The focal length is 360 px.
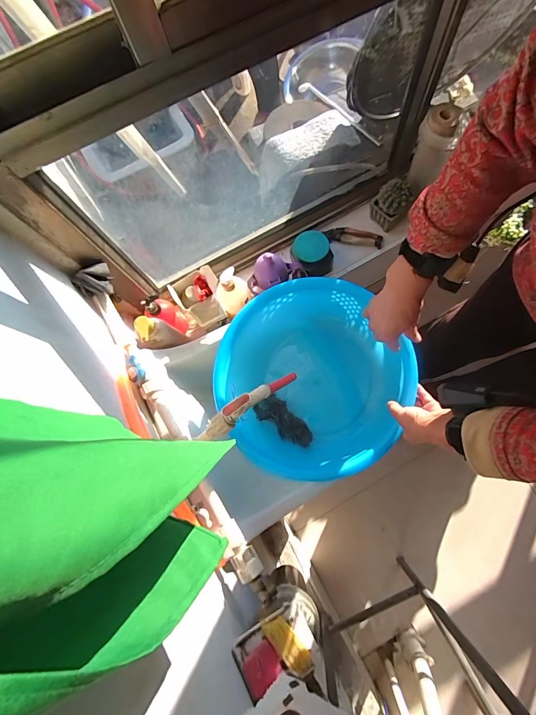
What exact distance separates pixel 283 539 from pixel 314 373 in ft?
1.89

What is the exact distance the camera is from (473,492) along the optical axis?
1160mm

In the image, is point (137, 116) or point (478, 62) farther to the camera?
point (478, 62)

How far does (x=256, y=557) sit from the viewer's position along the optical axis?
60.7cm

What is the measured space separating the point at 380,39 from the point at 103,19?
609mm

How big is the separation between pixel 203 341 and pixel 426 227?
547mm

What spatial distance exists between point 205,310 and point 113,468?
0.61 meters

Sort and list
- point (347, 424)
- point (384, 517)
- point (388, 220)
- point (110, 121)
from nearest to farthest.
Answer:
1. point (110, 121)
2. point (347, 424)
3. point (388, 220)
4. point (384, 517)

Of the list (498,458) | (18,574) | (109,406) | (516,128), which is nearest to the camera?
(18,574)

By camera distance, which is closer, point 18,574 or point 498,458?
point 18,574

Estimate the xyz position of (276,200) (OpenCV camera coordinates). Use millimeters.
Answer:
(24, -385, 872)

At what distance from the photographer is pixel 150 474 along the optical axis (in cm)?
21.3

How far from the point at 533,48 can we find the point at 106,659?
1.616 feet

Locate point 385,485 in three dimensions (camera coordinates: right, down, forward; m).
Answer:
(0.399, 0.429, 1.194)

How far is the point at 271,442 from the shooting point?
757 millimetres

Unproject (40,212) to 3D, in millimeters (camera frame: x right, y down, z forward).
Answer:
(-346, -224, 573)

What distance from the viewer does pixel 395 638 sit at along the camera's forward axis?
3.645ft

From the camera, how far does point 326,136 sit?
0.98 meters

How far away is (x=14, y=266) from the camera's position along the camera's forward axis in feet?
1.78

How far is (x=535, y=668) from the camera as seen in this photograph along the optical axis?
108.5cm

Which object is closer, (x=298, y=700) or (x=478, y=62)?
(x=298, y=700)

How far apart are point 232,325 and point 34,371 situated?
346mm

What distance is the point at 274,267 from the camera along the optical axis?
0.83 m
